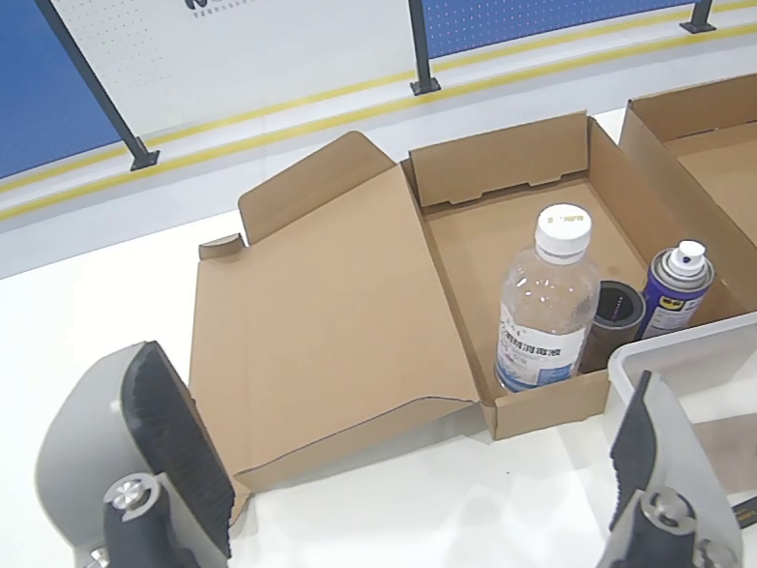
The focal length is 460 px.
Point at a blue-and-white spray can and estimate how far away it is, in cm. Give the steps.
Position in the image: (678, 281)
Endpoints: (646, 278), (697, 306)
Apparent span = sqrt((697 - 646)^2 + (306 - 278)^2) = 58 px
True span ≈ 4.2 cm
Depth = focal length * true span / apparent span = 460 * 4.2 / 58 = 33.3 cm
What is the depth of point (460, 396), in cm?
33.3
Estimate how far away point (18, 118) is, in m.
2.077
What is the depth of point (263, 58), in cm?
212.5
